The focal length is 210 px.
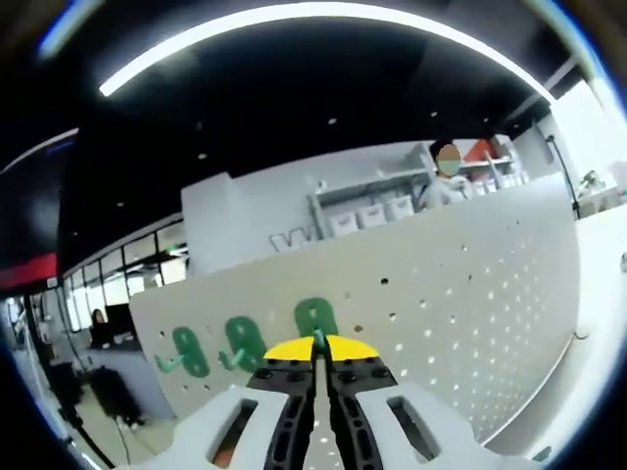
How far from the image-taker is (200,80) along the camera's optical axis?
116.9 cm

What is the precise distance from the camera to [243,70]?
124.1 centimetres

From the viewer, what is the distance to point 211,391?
0.118m

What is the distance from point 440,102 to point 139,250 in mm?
5597

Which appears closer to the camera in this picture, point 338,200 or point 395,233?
point 395,233

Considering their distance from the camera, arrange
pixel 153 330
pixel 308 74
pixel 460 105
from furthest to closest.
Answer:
pixel 460 105 > pixel 308 74 > pixel 153 330

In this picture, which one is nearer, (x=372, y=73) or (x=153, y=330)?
(x=153, y=330)

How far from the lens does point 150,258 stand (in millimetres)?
2906

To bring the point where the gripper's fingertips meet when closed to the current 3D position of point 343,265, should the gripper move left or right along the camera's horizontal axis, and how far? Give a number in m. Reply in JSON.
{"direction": "right", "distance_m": 0.020}

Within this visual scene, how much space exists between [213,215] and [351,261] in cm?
265.5

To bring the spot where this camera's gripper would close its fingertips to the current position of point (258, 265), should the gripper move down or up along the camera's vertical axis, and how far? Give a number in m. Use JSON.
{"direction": "up", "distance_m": 0.033}

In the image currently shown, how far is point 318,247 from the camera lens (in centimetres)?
13.4

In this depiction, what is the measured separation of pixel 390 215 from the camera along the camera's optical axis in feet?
6.741

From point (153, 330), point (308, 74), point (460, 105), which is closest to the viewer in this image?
point (153, 330)

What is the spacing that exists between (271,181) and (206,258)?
130.2cm

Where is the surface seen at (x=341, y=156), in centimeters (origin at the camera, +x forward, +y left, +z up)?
(273.0, -34.9, 116.2)

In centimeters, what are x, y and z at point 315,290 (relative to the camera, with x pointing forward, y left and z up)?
(13.1, 0.0, -3.3)

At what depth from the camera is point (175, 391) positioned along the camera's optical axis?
11.5 cm

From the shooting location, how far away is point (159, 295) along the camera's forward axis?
0.414ft

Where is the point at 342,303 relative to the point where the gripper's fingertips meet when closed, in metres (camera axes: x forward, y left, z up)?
(0.007, -0.020, 0.009)

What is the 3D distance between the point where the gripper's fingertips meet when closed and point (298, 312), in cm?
1.1

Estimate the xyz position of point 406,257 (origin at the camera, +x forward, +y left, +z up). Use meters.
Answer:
(0.136, -0.063, -0.012)

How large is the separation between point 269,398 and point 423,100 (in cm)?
305.0

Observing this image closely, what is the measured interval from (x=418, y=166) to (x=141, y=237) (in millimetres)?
4740

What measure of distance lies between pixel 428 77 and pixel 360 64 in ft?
3.173

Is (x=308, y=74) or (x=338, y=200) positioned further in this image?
(x=338, y=200)

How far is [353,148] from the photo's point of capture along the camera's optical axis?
2.741 metres
